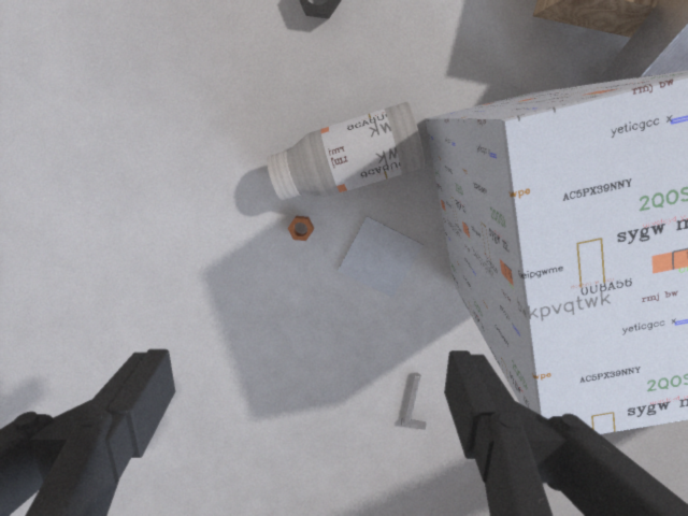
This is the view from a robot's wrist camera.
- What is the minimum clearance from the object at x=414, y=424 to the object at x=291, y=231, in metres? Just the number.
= 0.137
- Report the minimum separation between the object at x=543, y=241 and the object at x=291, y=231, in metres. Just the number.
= 0.091
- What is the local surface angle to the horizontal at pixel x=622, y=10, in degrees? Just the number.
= 90
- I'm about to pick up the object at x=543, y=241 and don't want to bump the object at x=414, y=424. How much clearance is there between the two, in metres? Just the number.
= 0.078
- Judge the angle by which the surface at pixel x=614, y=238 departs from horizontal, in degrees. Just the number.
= 0
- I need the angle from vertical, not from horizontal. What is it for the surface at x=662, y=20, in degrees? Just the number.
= 0
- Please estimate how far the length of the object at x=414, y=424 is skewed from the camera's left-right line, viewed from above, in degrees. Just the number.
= 81
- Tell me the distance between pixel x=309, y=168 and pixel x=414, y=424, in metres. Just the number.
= 0.227
